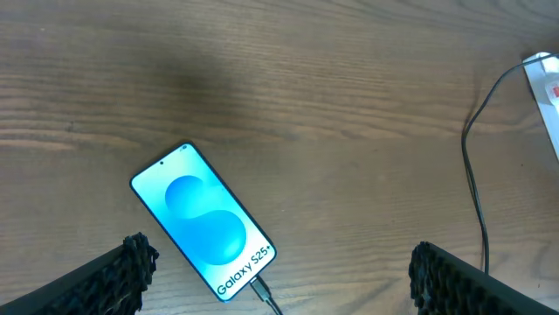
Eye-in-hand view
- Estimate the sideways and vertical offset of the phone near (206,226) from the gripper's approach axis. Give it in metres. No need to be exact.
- 0.08 metres to the left; 0.12 metres down
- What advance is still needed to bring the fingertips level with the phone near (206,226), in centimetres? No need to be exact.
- 16 centimetres
